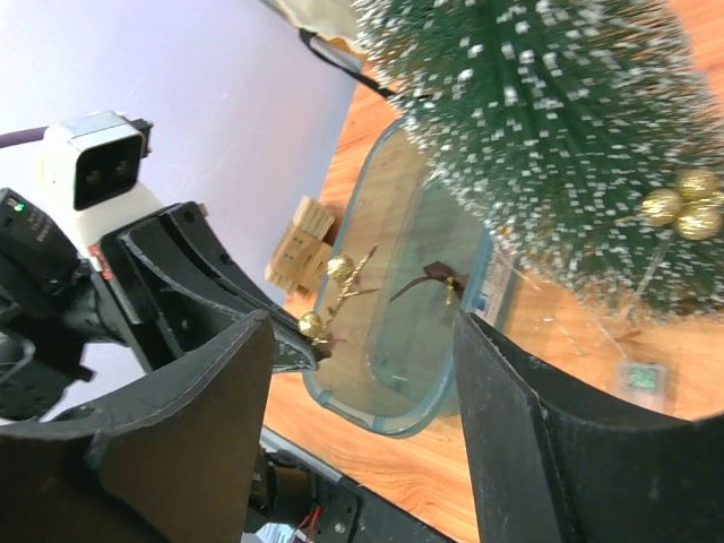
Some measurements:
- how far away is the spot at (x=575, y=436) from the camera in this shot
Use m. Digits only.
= 0.062
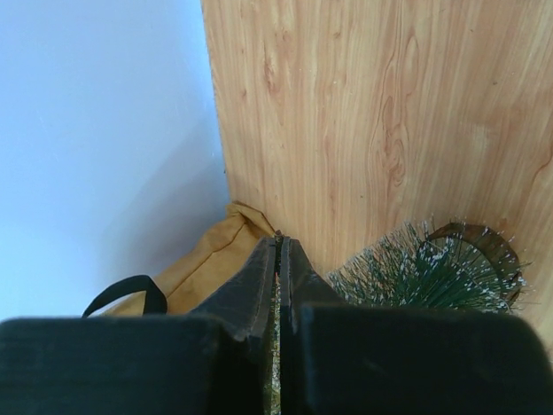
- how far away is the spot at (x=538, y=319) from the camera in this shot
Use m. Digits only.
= 0.287
